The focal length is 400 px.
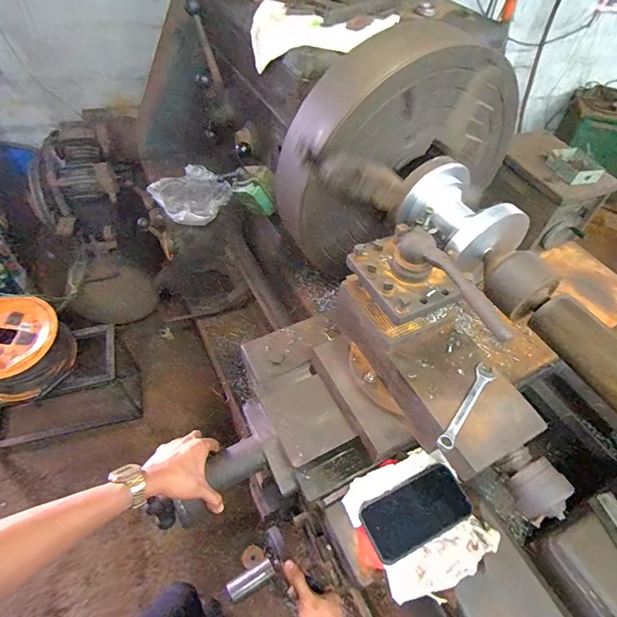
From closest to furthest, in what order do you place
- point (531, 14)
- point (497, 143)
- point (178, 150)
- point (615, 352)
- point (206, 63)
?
1. point (615, 352)
2. point (497, 143)
3. point (206, 63)
4. point (178, 150)
5. point (531, 14)

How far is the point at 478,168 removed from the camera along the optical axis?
818 mm

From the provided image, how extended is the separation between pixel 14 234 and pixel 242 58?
48.35 inches

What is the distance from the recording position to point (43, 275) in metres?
1.719

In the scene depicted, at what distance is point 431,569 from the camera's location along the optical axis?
558 millimetres

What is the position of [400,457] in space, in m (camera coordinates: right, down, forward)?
(0.148, 0.239, 0.644)

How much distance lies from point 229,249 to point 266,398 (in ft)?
2.177

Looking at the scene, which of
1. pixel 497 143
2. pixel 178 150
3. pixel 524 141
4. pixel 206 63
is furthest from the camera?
pixel 524 141

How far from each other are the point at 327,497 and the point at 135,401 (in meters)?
1.170

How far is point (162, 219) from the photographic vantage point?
1223mm

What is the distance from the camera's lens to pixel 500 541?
0.581 m

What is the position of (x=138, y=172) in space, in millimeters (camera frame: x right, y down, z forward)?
(-509, -407, 1196)

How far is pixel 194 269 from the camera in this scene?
1.261 metres

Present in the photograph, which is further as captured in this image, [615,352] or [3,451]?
[3,451]

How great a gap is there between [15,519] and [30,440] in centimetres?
128.6

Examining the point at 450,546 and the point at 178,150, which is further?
the point at 178,150

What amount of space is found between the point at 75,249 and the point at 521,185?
1.821 m

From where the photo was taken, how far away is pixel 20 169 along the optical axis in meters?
1.594

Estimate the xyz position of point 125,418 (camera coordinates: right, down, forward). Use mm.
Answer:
(-699, 418, 1527)

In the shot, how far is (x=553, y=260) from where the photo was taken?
0.885 metres

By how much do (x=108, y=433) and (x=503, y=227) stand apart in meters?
1.497

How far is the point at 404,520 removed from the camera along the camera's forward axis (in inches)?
23.18

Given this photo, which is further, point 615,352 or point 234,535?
point 234,535
